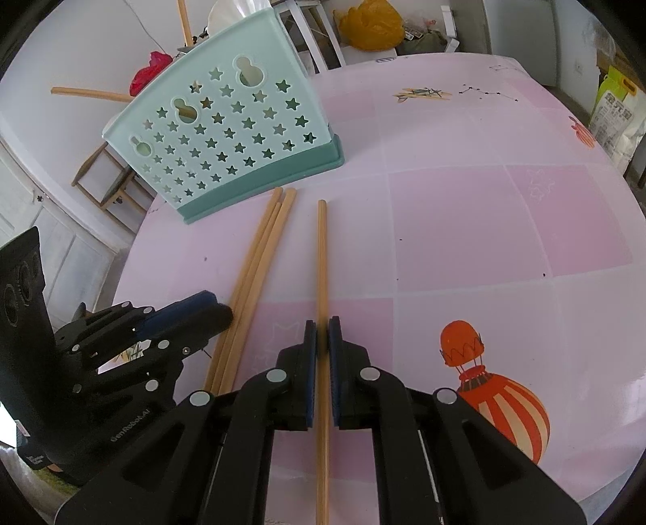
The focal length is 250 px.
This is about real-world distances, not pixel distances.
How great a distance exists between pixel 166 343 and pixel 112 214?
182.9 centimetres

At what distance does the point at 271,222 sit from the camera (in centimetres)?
18.7

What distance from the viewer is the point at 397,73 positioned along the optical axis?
0.278 m

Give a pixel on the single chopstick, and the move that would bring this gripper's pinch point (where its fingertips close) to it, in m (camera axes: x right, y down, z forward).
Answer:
(321, 259), offset (0.000, -0.042, 0.024)

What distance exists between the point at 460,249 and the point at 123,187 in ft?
5.322

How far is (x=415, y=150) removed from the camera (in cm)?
17.7

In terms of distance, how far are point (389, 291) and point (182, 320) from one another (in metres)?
0.117

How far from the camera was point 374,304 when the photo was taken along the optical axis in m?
0.129

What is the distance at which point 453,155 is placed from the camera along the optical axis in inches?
6.35

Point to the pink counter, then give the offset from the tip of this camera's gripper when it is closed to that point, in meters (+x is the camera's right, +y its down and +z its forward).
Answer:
(464, 226), offset (0.086, -0.061, 0.001)

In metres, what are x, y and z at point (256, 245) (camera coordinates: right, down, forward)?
(-0.047, -0.016, 0.180)

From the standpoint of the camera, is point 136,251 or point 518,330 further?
point 136,251

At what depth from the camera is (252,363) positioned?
137 mm

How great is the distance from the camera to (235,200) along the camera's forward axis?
0.221m

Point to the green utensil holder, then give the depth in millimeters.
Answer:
(227, 133), 164 millimeters

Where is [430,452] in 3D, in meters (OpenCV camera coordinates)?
(0.034, 0.058, 0.056)

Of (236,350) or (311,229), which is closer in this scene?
(236,350)

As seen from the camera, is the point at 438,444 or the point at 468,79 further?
the point at 468,79

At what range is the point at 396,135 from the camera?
195 mm

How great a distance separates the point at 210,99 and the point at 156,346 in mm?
166
